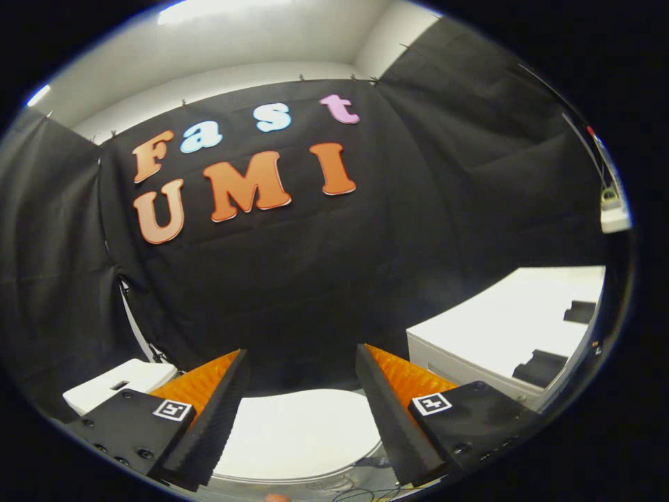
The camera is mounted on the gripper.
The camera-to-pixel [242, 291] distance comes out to 97.0 cm.
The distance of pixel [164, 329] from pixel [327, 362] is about 95.4 cm.
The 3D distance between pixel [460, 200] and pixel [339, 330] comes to 106.2 cm.
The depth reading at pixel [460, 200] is 116.3 cm.
